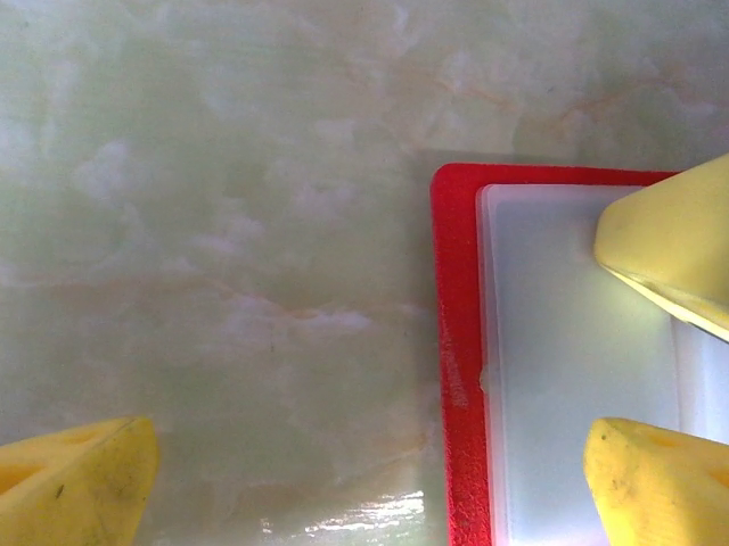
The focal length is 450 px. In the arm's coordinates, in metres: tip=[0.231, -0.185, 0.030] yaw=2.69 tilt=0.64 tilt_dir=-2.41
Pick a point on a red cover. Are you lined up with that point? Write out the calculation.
Red cover: at (457, 375)
Spot straight below the gripper: (350, 395)
Gap right in the picture ≈ 0.025 m
Gap up in the picture ≈ 0.006 m
Picture right, in the arm's axes = (cos(yaw), sin(yaw)) = (cos(2.69), sin(2.69)) = (-0.900, 0.436)
Picture up, in the arm's axes = (-sin(yaw), cos(yaw)) = (-0.436, -0.900)
Move = gap right · picture right + gap up · picture up = 0.025 · (-0.900, 0.436) + 0.006 · (-0.436, -0.900) = (-0.025, 0.005) m
New position = tip + move = (0.231, -0.185) + (-0.025, 0.005) = (0.206, -0.180) m
Length of the move = √((-0.025)² + 0.005²) = 0.025 m
Lined up (within 0.02 m)? 0.025 ≥ 0.02, so no
